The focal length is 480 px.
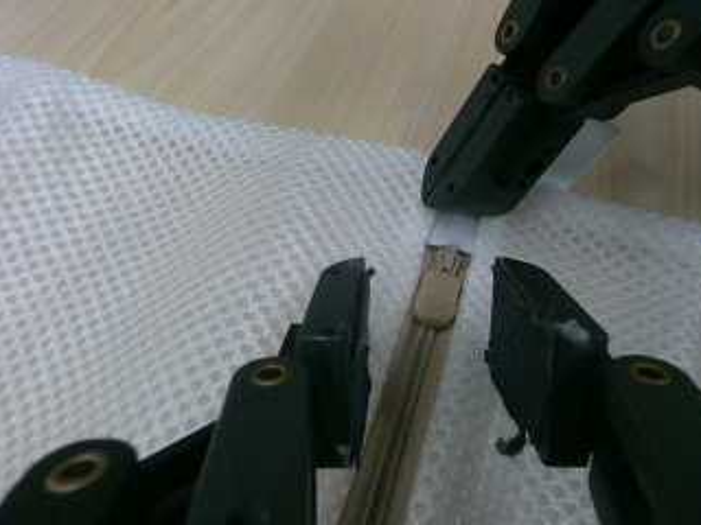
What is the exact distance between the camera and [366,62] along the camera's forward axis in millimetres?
185

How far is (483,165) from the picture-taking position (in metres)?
0.117

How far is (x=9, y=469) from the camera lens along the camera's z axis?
0.100 meters

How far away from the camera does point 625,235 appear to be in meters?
0.123

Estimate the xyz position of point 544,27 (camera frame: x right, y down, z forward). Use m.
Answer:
(0.044, -0.054, 0.104)

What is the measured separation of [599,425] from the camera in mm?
63

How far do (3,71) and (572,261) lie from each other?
0.199 metres

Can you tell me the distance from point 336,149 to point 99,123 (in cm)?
8.0

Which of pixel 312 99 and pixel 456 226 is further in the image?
pixel 312 99

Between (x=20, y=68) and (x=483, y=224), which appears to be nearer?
(x=483, y=224)

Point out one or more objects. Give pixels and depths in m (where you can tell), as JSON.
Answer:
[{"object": "white honeycomb-mesh bag", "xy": [147, 219]}, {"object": "beige zipper", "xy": [432, 300], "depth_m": 0.117}]

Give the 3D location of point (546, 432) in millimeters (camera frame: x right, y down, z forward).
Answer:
(29, 25, 68)

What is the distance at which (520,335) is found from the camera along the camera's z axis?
7.6cm

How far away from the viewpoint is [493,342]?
89 mm

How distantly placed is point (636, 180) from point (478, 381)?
0.100 meters

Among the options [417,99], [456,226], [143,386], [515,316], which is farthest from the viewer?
[417,99]

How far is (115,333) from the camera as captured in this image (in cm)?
11.5
